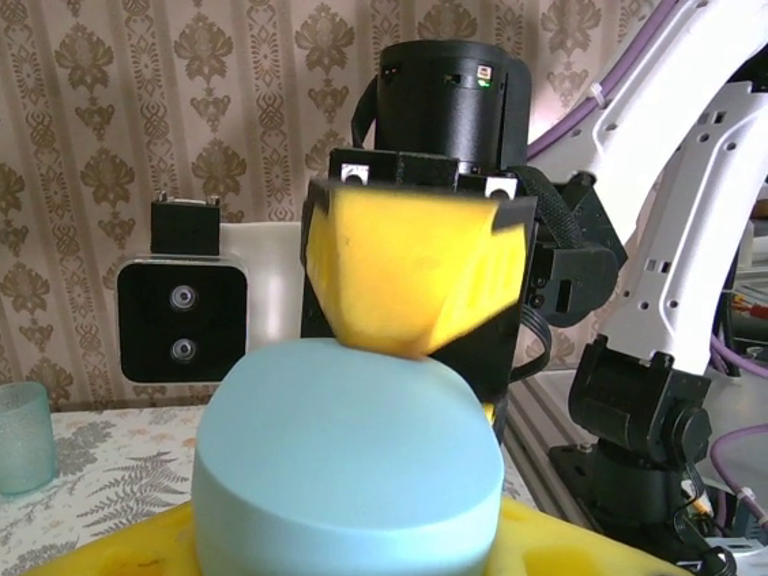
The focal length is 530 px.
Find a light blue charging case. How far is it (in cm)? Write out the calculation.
Position in the image: (349, 470)
Opposite edges: (192, 496), (500, 496)
Span in pixels = 500 − 192 = 308 px
Physical span ≈ 3.7 cm
Depth = focal length × physical span / span in pixels = 530 × 3.7 / 308 = 6.4 cm
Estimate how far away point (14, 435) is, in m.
0.504
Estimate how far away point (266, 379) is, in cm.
7.9
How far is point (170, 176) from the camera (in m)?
0.658
